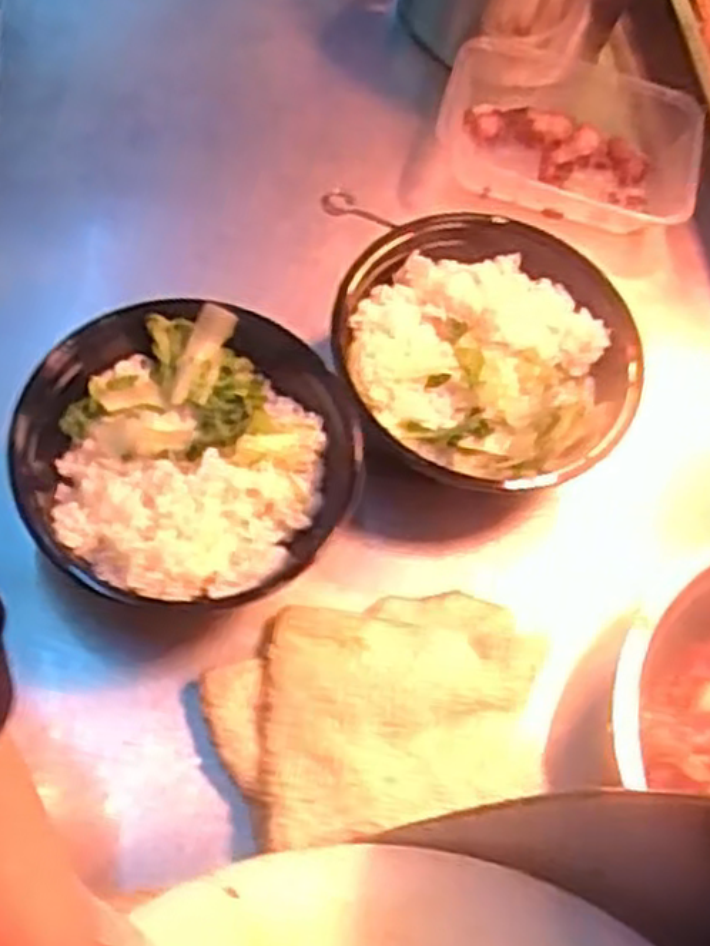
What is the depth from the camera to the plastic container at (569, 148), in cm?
69.4
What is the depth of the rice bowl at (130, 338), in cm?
54.9
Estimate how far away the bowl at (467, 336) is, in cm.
58.6
